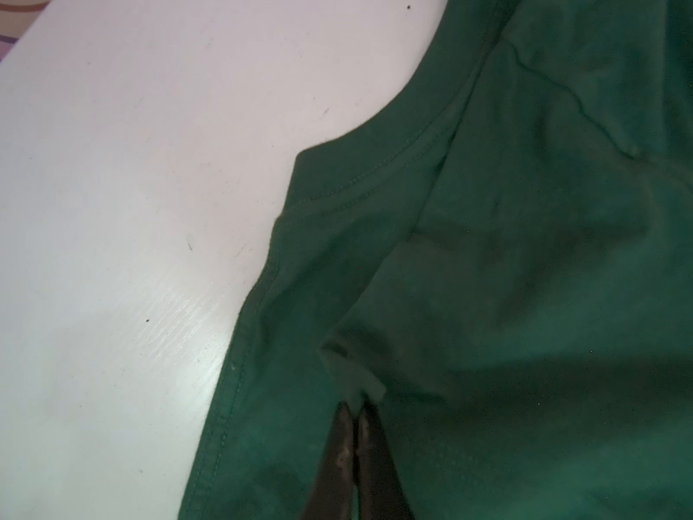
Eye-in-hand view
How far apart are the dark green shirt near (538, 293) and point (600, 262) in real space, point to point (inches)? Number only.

1.0

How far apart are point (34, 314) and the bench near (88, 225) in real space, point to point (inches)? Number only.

1.9

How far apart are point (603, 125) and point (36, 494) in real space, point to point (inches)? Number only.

11.8

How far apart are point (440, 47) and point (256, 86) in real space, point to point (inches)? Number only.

3.6

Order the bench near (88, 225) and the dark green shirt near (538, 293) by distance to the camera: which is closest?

dark green shirt

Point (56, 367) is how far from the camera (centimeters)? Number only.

14.3

